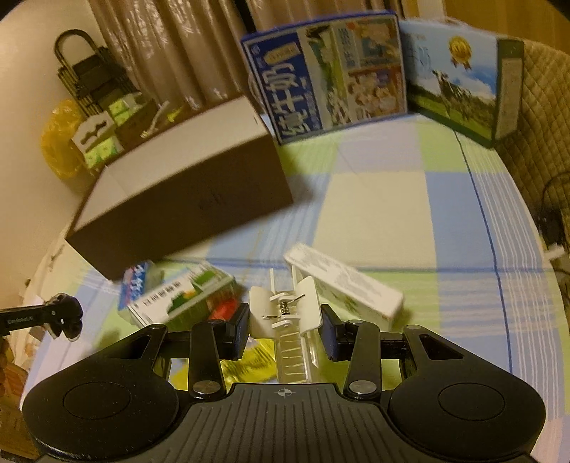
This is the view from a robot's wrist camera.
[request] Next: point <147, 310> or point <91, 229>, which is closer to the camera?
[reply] Point <147, 310>
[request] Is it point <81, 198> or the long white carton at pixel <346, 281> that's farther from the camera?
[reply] Point <81, 198>
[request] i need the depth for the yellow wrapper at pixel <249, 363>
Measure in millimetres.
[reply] 234 mm
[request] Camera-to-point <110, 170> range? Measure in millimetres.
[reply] 474 mm
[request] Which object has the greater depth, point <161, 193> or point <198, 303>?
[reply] Point <161, 193>
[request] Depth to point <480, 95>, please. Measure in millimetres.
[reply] 287 mm
